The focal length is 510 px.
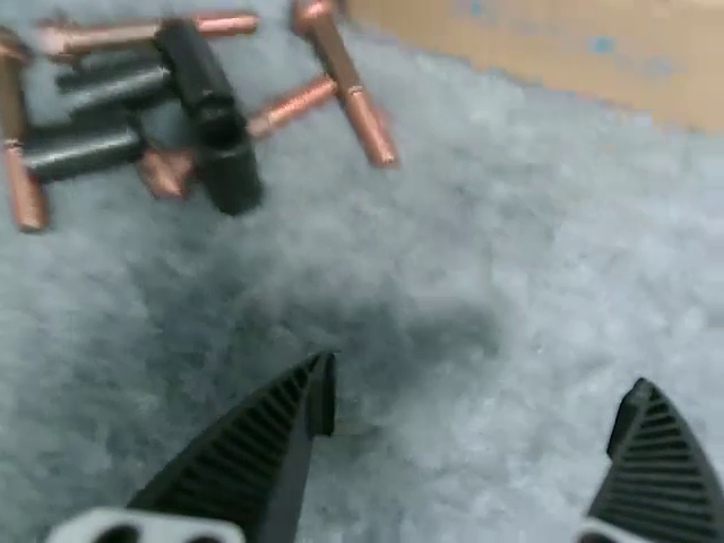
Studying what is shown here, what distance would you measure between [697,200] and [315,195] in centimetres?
13.8

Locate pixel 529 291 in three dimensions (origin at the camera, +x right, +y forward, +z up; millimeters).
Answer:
(50, 166, -6)

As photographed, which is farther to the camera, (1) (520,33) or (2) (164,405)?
(1) (520,33)

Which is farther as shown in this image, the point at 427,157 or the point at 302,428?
the point at 427,157

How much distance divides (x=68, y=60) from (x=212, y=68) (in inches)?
2.00

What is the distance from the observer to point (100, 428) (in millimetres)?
142

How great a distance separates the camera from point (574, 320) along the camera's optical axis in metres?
0.165

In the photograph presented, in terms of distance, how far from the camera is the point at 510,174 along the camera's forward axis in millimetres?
182

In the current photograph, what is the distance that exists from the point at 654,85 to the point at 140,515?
0.663ft

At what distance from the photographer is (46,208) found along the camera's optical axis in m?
0.162

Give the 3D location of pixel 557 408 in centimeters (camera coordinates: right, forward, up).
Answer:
(5.5, 15.5, -4.2)

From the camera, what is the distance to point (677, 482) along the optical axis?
84mm

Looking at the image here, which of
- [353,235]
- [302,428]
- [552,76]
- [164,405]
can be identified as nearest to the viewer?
[302,428]

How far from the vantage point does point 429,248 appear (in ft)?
0.553

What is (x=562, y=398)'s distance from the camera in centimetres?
15.7

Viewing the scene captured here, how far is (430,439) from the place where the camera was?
14.9 centimetres

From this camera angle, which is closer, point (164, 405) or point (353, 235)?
point (164, 405)

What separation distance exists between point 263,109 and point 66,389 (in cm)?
10.7

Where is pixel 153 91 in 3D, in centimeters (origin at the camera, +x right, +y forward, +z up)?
(-7.5, 17.3, 6.1)

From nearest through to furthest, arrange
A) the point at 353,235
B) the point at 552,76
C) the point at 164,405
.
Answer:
the point at 164,405, the point at 353,235, the point at 552,76

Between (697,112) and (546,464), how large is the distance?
0.141 meters

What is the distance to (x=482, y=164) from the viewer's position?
0.183 meters

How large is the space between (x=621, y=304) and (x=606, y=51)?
8.8cm
